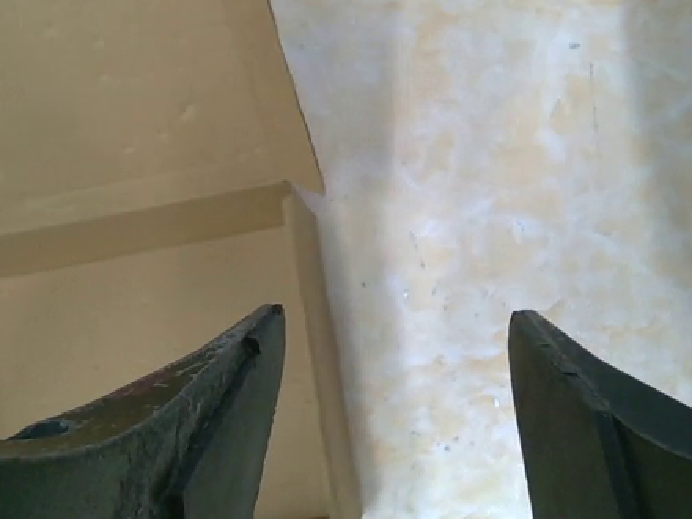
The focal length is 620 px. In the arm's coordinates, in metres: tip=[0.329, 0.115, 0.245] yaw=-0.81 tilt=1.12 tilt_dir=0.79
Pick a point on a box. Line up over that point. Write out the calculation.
Box: pixel (107, 143)
Where the gripper would land: (412, 368)
Offset right in the image ≈ -0.152 m
Offset up in the image ≈ 0.106 m
Image right, in the arm's axes = (cos(yaw), sin(yaw)) = (cos(-0.81), sin(-0.81)) = (0.689, -0.724)
Image up, in the arm's axes = (-sin(yaw), cos(yaw)) = (0.724, 0.689)
Move = offset right × image right + offset up × image up = -0.152 × (0.689, -0.724) + 0.106 × (0.724, 0.689) = (-0.028, 0.183) m
Goal = tip + move = (0.329, 0.115) + (-0.028, 0.183) = (0.301, 0.298) m
Distance to move = √((-0.028)² + 0.183²) = 0.185 m
Lined up to begin with (within 0.02 m)? 0.185 ≥ 0.02, so no
